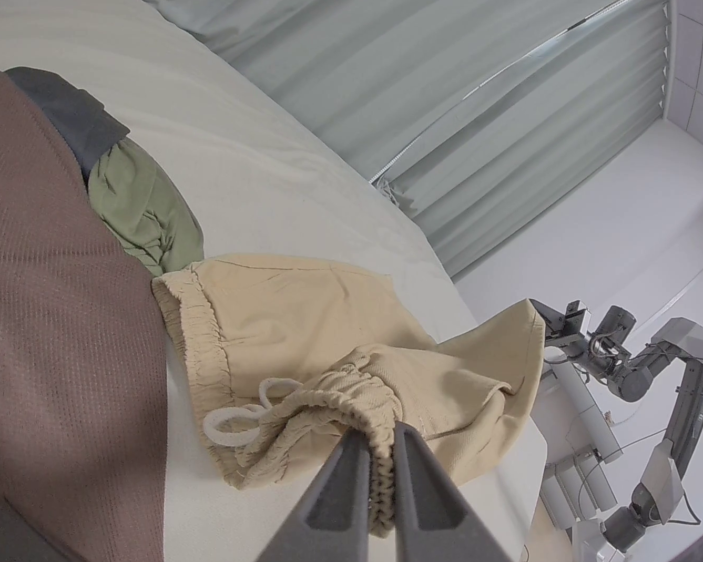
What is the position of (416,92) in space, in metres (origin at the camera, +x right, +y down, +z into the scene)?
(0.275, -0.848, 1.052)

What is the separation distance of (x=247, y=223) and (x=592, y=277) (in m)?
2.55

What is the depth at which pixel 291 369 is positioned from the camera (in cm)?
22.1

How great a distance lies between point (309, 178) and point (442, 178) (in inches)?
43.09

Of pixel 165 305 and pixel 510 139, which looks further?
pixel 510 139

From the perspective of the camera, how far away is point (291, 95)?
96.8cm

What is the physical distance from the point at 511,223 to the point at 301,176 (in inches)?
76.81

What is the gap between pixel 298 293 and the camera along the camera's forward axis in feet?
1.01

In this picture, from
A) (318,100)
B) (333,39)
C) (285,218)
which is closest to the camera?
(285,218)

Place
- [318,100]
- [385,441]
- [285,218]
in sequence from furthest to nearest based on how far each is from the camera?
[318,100]
[285,218]
[385,441]

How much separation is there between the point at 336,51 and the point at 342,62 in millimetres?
47

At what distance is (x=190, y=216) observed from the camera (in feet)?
0.75

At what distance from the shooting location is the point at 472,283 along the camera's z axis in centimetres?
222.9

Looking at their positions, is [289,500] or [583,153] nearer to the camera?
[289,500]

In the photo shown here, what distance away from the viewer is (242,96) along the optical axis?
0.65m

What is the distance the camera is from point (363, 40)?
838 mm

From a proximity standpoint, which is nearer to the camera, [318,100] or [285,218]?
[285,218]

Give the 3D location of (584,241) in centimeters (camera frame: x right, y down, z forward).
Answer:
(191.6, -34.0, 177.5)

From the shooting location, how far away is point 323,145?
3.585 feet

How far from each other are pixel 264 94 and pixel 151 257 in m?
1.01

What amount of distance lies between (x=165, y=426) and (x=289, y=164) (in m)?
0.57

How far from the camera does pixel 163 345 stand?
16.2cm

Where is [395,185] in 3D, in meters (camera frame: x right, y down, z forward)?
(0.243, -0.540, 1.476)
